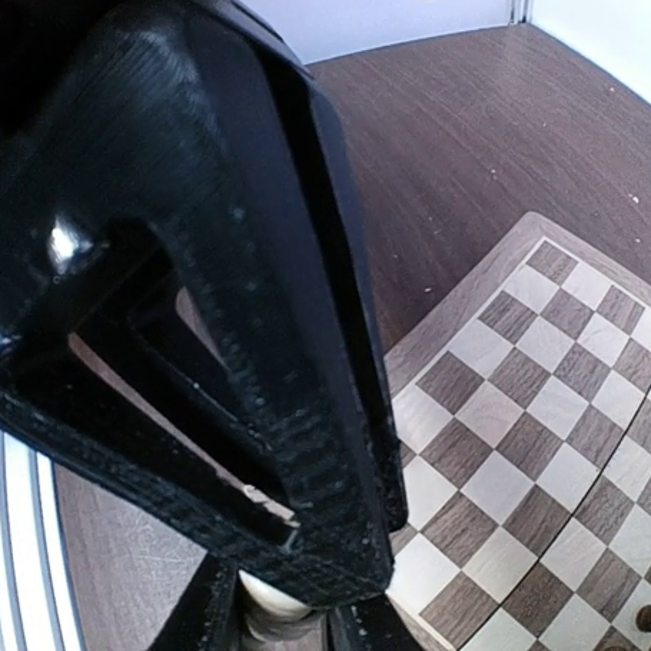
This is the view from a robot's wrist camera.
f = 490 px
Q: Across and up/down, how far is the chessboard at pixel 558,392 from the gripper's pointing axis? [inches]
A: Right by 6.4 in and down by 2.3 in.
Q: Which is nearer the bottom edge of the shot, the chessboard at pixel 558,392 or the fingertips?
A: The fingertips.
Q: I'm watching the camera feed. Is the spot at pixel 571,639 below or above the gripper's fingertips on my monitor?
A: Below.
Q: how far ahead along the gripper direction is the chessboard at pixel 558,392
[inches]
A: About 5.6 in.
